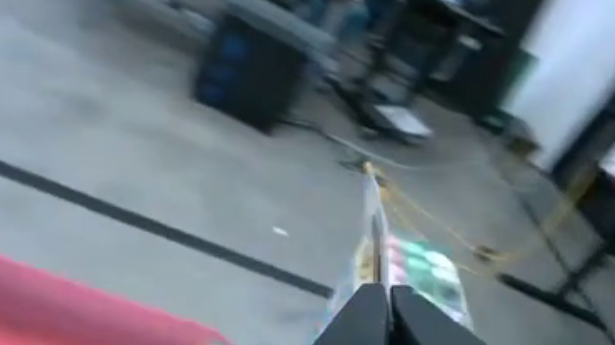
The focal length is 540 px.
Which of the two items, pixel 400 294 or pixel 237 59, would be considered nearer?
pixel 400 294

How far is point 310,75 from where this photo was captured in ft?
9.347

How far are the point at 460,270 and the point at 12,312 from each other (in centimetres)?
247.2

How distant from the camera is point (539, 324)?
2.640 meters

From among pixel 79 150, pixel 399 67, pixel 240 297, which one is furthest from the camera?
pixel 399 67

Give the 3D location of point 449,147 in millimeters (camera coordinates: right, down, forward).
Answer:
(1103, -189, 4165)

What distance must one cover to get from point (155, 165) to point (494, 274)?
71.99 inches

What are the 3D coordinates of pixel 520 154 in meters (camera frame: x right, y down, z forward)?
(1.999, -0.169, 4.976)

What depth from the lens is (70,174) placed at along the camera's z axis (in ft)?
6.044

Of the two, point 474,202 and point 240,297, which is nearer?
point 240,297

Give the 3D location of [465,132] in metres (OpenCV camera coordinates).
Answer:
(1.406, -0.349, 4.751)

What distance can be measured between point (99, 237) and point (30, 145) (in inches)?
17.93

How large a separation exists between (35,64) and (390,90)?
2.376 metres

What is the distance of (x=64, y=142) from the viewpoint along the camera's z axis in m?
1.969

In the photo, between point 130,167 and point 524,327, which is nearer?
point 130,167

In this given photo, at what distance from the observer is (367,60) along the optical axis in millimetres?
3818

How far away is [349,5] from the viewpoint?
2.988 metres

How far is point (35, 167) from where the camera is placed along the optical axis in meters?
1.791

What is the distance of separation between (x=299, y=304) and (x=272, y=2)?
64.56 inches

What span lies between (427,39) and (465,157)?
100.3 centimetres

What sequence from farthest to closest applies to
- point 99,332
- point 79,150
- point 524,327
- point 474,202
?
point 474,202 > point 524,327 > point 79,150 > point 99,332

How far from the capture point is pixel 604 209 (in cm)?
421.8

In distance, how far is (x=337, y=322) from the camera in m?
0.084
